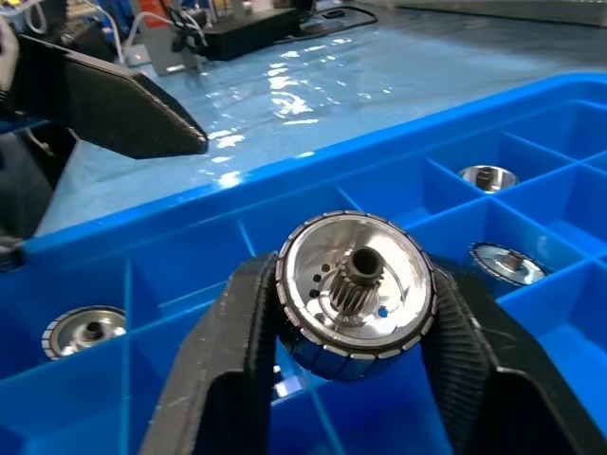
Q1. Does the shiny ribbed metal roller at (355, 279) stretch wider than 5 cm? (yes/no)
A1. no

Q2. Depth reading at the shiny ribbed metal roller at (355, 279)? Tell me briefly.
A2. The camera is separated from the shiny ribbed metal roller at (355, 279) by 7.7 cm.

